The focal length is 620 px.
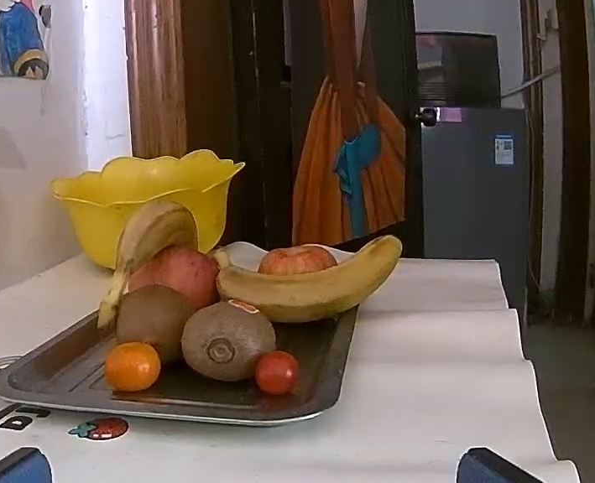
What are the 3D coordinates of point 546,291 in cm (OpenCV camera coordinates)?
(105.3, 19.1, 250.3)

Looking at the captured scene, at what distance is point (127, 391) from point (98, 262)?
0.34m

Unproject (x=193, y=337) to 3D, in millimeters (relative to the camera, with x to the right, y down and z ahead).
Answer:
(-61, 57, 366)

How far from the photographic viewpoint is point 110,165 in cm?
77.7

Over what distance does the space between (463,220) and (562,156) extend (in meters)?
0.74

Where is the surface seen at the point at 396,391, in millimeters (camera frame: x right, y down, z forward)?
(58, 86, 353)

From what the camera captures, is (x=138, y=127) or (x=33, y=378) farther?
(x=138, y=127)

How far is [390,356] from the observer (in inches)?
15.95

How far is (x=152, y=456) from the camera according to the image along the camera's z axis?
10.99 inches

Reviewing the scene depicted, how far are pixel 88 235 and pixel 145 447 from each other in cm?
40.3

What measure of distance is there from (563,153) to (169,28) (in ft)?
6.68

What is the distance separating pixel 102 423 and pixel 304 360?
0.458ft

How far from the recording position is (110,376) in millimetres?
353

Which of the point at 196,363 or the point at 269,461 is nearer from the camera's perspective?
the point at 269,461

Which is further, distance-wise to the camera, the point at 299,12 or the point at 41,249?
the point at 299,12

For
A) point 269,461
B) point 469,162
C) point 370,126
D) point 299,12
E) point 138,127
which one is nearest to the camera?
point 269,461

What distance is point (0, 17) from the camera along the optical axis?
2.005ft

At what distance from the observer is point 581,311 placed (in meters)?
2.40

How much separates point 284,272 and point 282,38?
28.12 inches

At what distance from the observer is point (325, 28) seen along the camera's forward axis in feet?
3.95

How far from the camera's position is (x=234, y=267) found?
46.6 cm

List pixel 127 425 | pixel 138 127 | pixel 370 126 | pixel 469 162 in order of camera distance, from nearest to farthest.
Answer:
pixel 127 425, pixel 138 127, pixel 370 126, pixel 469 162

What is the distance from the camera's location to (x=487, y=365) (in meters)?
0.39
